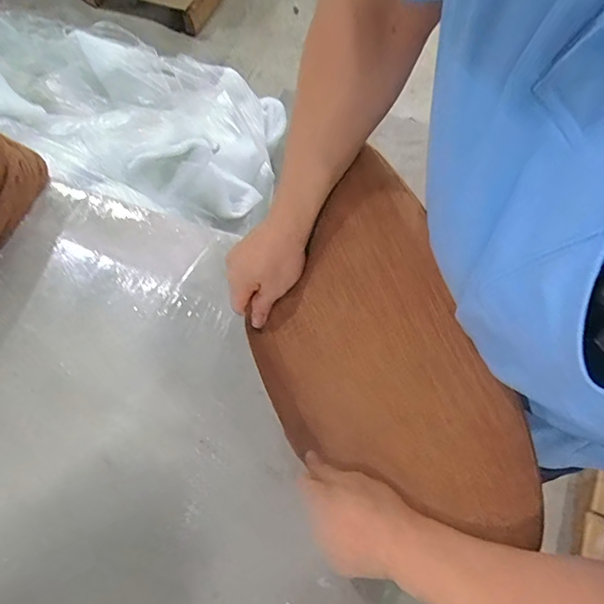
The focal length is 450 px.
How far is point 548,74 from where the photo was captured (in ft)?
0.641

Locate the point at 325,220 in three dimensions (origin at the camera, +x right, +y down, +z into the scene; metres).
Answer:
(0.025, -0.088, 0.488)

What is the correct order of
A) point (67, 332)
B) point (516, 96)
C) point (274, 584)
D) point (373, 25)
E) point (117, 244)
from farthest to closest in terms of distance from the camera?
point (117, 244) → point (67, 332) → point (274, 584) → point (373, 25) → point (516, 96)

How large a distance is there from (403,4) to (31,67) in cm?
148.2

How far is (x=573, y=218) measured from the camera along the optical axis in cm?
19.4

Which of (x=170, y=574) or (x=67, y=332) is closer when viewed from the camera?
(x=170, y=574)

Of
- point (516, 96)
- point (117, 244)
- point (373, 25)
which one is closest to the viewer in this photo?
point (516, 96)

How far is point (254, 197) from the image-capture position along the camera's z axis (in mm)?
1094

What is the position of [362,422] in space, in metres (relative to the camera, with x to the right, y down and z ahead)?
(0.062, 0.123, 0.455)

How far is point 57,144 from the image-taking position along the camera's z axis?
107.3 centimetres

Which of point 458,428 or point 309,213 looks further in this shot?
point 309,213

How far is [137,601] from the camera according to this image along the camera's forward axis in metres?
0.465

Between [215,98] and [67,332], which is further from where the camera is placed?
[215,98]

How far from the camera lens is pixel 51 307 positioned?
0.581 m

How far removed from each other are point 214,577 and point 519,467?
34.0 centimetres

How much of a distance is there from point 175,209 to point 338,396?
0.749 metres

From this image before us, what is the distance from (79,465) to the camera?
1.695 feet

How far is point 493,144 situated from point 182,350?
1.454 ft

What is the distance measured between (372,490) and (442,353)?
0.151 meters

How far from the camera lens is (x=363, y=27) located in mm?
356

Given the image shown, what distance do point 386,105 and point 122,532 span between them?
0.520 m

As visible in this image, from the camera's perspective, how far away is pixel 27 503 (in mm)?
496

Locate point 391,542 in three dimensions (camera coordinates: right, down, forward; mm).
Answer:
(77, 206, 380)
